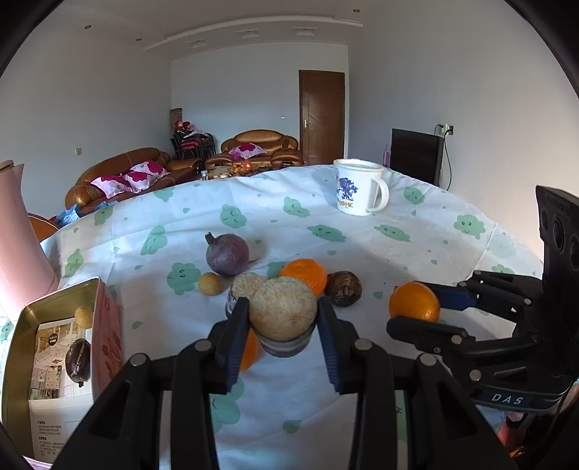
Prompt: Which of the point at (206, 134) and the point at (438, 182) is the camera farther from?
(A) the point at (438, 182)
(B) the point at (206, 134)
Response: B

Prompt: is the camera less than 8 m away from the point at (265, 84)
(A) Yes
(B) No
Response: A

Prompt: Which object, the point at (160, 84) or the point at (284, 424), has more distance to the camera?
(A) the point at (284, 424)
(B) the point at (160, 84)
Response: B

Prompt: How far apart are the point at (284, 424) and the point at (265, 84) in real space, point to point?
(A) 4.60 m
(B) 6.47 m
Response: A

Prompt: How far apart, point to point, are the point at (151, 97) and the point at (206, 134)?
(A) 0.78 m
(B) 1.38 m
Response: B

